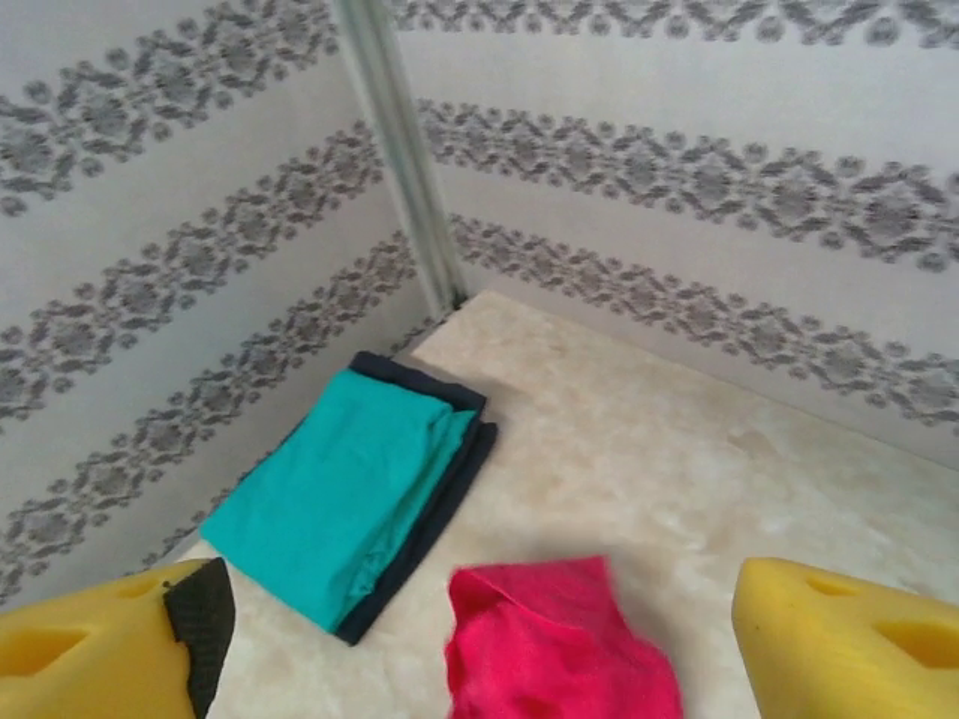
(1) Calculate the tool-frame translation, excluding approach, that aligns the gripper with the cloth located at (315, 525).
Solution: 13.3 centimetres to the left; 25.3 centimetres down
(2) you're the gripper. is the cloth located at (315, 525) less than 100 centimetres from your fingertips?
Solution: Yes
